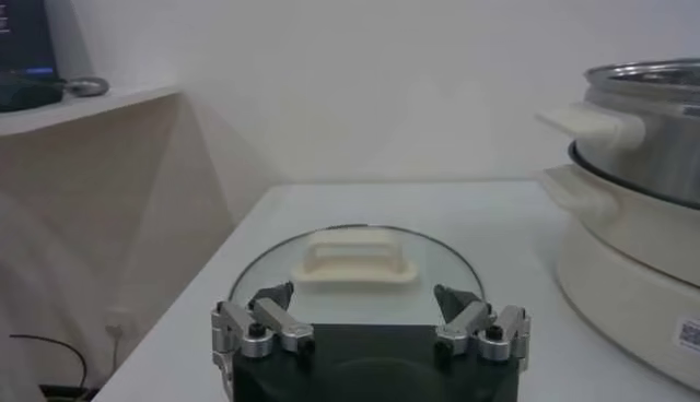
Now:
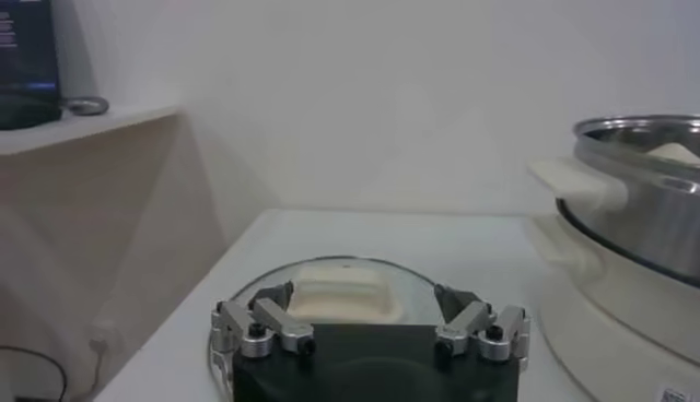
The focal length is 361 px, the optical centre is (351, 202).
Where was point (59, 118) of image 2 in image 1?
[60, 100]
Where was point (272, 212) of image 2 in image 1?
[279, 188]
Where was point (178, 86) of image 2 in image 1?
[177, 65]
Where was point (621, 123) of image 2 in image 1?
[633, 70]
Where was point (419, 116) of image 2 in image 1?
[422, 82]
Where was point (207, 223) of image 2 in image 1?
[213, 203]
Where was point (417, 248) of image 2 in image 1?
[426, 214]
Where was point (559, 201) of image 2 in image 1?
[572, 150]
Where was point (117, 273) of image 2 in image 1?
[127, 258]
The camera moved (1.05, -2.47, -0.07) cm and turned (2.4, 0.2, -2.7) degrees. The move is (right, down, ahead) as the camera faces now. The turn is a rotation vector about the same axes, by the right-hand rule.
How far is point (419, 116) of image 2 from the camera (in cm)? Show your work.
Match in image 1: (422, 82)
Lens distortion: small
With the camera's turn undone = (422, 82) rotated by (-2.4, -0.2, 2.7) degrees = (425, 102)
Disparity in y = 102 - 116 = -14 px
Pixels from centre = 102 - 202 = -100 px
Depth = (focal length * move down - pixels from centre * move ahead) / disparity = (361 * (-2.47) - (-100) * (-0.07)) / (-14) = (-891.67 - 7) / (-14) = -898.67 / (-14) = 64.2 cm
